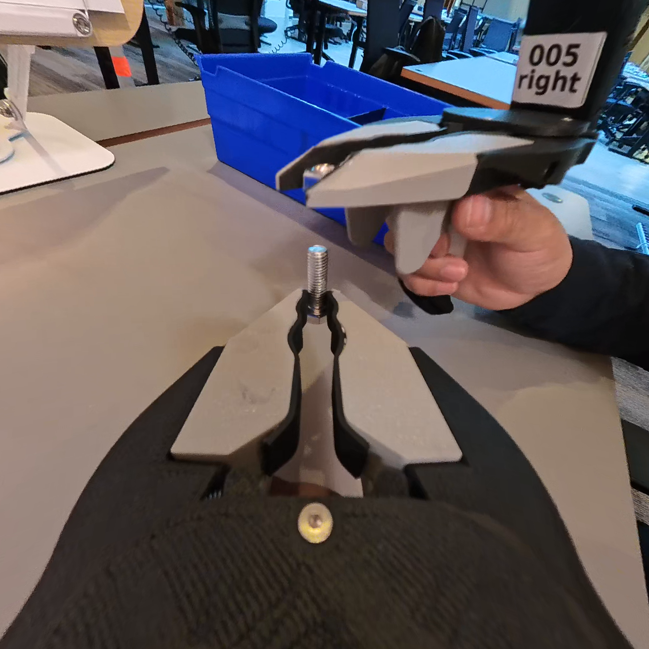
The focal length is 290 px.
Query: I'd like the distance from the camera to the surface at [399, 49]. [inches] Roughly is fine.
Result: 66 inches
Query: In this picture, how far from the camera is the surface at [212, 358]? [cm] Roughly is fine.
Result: 9 centimetres
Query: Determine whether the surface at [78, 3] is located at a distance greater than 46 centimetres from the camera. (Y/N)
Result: N
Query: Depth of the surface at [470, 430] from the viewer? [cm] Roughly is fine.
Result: 7 centimetres
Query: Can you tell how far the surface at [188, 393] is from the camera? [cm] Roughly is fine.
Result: 8 centimetres
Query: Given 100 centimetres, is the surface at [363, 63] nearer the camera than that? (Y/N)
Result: N
